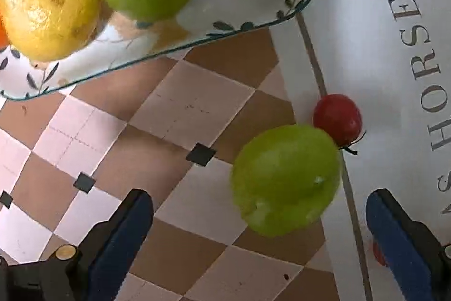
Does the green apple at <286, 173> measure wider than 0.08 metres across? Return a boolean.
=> False
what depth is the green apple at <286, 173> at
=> 0.124 metres
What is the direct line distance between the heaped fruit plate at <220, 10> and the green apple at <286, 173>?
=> 0.102 metres
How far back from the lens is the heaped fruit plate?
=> 0.165 metres
